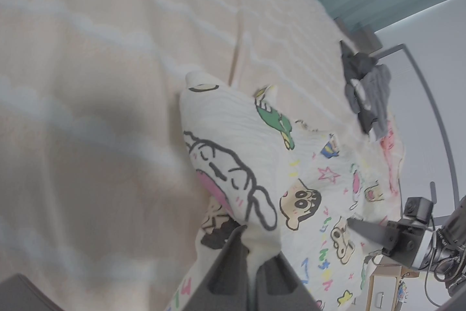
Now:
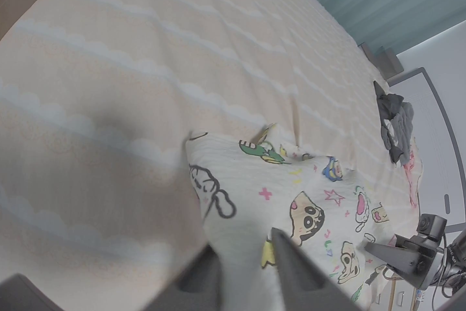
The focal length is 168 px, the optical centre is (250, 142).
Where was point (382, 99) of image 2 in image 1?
[349, 57]
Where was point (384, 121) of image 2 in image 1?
[351, 80]
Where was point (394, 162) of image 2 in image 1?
[365, 133]
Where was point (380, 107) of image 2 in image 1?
[346, 64]
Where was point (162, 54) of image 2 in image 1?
out of view
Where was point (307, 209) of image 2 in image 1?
moved
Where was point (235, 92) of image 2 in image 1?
out of view
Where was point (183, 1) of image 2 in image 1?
out of view
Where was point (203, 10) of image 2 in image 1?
out of view
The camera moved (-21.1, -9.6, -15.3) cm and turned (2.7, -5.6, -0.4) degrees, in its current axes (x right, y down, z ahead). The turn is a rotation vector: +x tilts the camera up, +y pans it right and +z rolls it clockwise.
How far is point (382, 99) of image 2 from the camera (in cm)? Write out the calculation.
Same point in image 1: (349, 57)
Lens distortion: too large to triangulate
Estimated depth ≈ 71.3 cm
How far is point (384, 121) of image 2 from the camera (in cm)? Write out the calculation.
Same point in image 1: (351, 80)
Lens distortion: too large to triangulate
Estimated depth ≈ 64.7 cm
